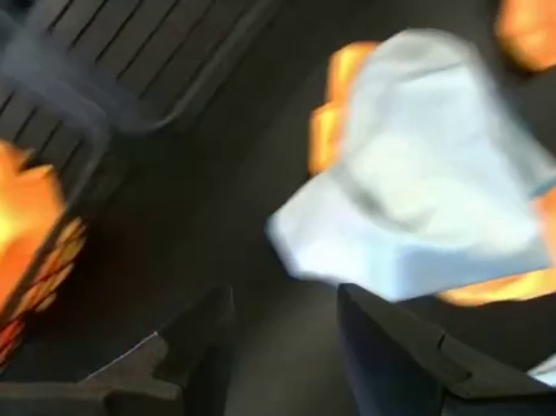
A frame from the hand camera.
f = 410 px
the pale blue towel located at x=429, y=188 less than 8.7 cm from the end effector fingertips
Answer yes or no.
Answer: No.
